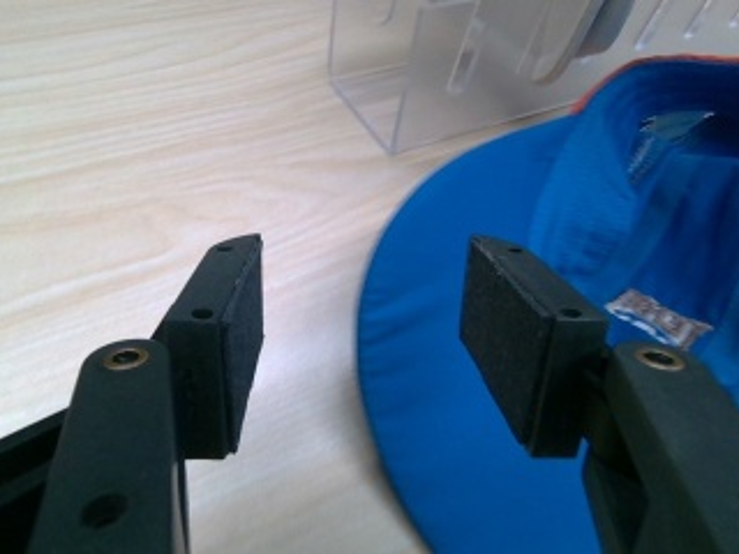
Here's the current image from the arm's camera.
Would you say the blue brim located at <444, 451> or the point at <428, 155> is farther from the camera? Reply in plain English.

Farther: the point at <428, 155>

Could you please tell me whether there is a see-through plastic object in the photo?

Yes, there is.

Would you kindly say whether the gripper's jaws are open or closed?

Open

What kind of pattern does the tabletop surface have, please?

A light wood grain

